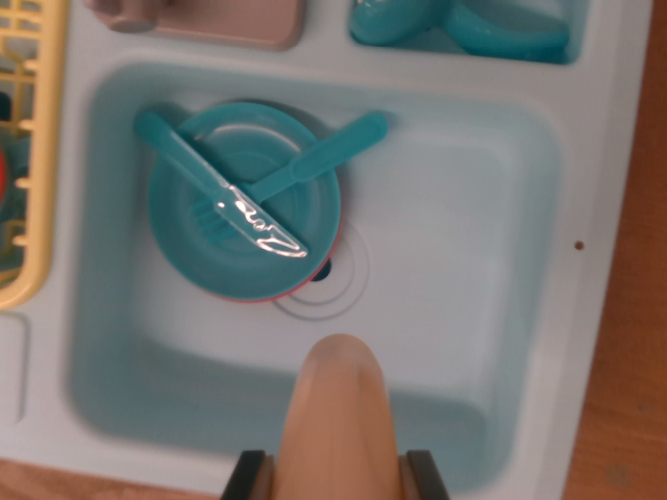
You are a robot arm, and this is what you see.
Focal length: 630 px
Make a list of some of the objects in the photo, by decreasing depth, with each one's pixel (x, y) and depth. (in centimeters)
1. teal toy plate: [245, 142], 31.9 cm
2. teal toy knife: [228, 200], 31.8 cm
3. yellow plastic basket: [36, 83], 26.7 cm

